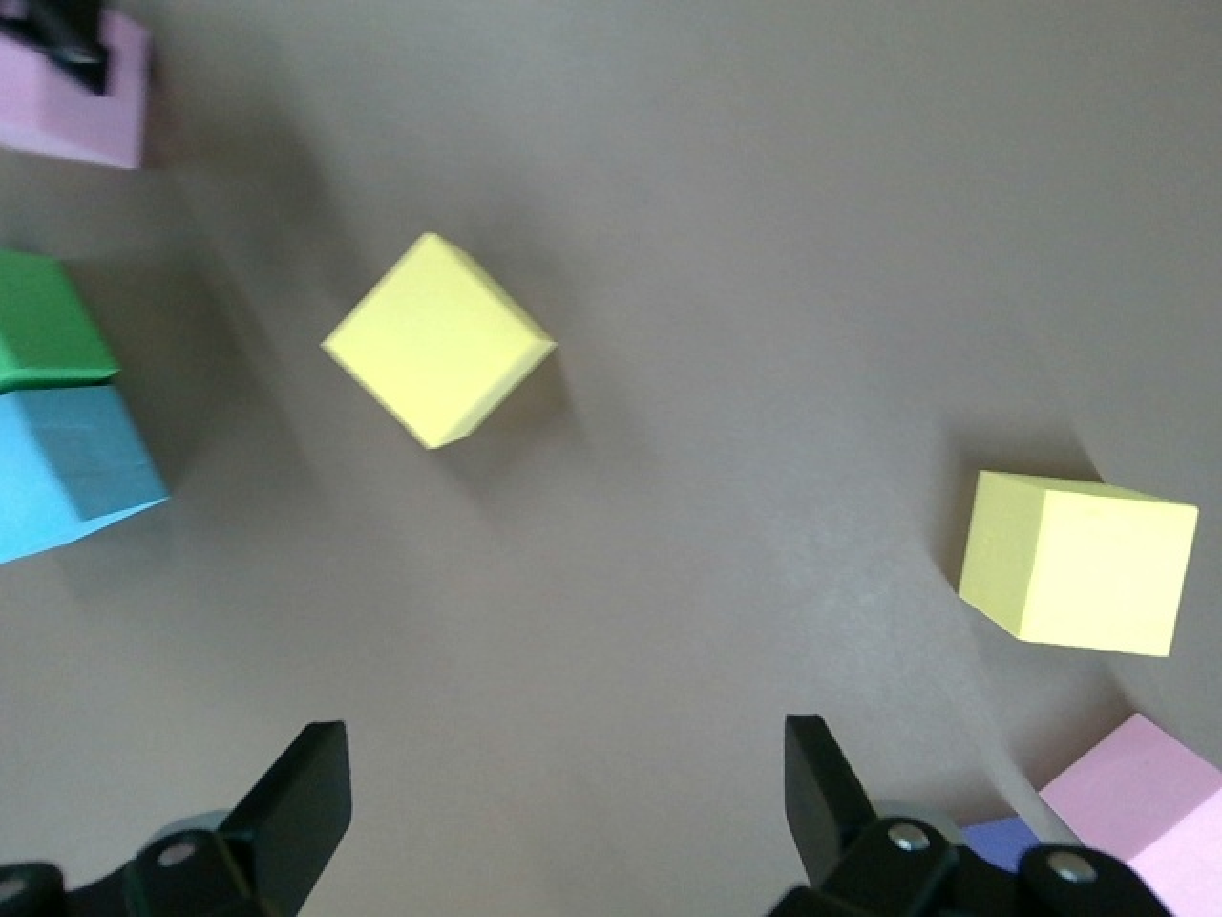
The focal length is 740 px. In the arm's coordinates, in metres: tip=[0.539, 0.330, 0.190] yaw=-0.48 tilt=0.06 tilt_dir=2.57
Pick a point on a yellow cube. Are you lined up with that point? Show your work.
Yellow cube: at (1075, 562)
Going straight down, the gripper lands at: (611, 541)
Gap right in the image ≈ 0.186 m
Gap up in the image ≈ 0.003 m
Image right, in the arm's axes = (cos(yaw), sin(yaw)) = (cos(-0.48), sin(-0.48)) = (0.887, -0.462)
Image up, in the arm's axes = (-sin(yaw), cos(yaw)) = (0.462, 0.887)
Move = gap right * image right + gap up * image up = 0.186 * (0.887, -0.462) + 0.003 * (0.462, 0.887) = (0.166, -0.083) m
New position = tip + move = (0.539, 0.330) + (0.166, -0.083) = (0.705, 0.247) m
Distance to move = sqrt(0.166^2 + (-0.083)^2) = 0.186 m
Lined up (within 0.02 m)? 0.186 >= 0.02, so no
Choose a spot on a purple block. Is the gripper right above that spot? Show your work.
Purple block: at (1138, 797)
Going straight down, the gripper lands at: (611, 541)
Gap right in the image ≈ 0.233 m
Gap up in the image ≈ -0.108 m
Image right, in the arm's axes = (cos(yaw), sin(yaw)) = (cos(-0.48), sin(-0.48)) = (0.887, -0.462)
Image up, in the arm's axes = (-sin(yaw), cos(yaw)) = (0.462, 0.887)
Move = gap right * image right + gap up * image up = 0.233 * (0.887, -0.462) + (-0.108) * (0.462, 0.887) = (0.157, -0.203) m
New position = tip + move = (0.539, 0.330) + (0.157, -0.203) = (0.696, 0.127) m
Distance to move = sqrt(0.157^2 + (-0.203)^2) = 0.257 m
Lined up (within 0.02 m)? 0.257 >= 0.02, so no
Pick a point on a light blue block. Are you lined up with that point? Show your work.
Light blue block: at (79, 472)
Going straight down, the gripper lands at: (611, 541)
Gap right in the image ≈ -0.225 m
Gap up in the image ≈ 0.041 m
Image right, in the arm's axes = (cos(yaw), sin(yaw)) = (cos(-0.48), sin(-0.48)) = (0.887, -0.462)
Image up, in the arm's axes = (-sin(yaw), cos(yaw)) = (0.462, 0.887)
Move = gap right * image right + gap up * image up = -0.225 * (0.887, -0.462) + 0.041 * (0.462, 0.887) = (-0.181, 0.140) m
New position = tip + move = (0.539, 0.330) + (-0.181, 0.140) = (0.358, 0.470) m
Distance to move = sqrt((-0.181)^2 + 0.140^2) = 0.229 m
Lined up (within 0.02 m)? 0.229 >= 0.02, so no
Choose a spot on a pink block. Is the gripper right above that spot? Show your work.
Pink block: at (52, 115)
Going straight down, the gripper lands at: (611, 541)
Gap right in the image ≈ -0.220 m
Gap up in the image ≈ 0.185 m
Image right, in the arm's axes = (cos(yaw), sin(yaw)) = (cos(-0.48), sin(-0.48)) = (0.887, -0.462)
Image up, in the arm's axes = (-sin(yaw), cos(yaw)) = (0.462, 0.887)
Move = gap right * image right + gap up * image up = -0.220 * (0.887, -0.462) + 0.185 * (0.462, 0.887) = (-0.110, 0.266) m
New position = tip + move = (0.539, 0.330) + (-0.110, 0.266) = (0.429, 0.596) m
Distance to move = sqrt((-0.110)^2 + 0.266^2) = 0.288 m
Lined up (within 0.02 m)? 0.288 >= 0.02, so no
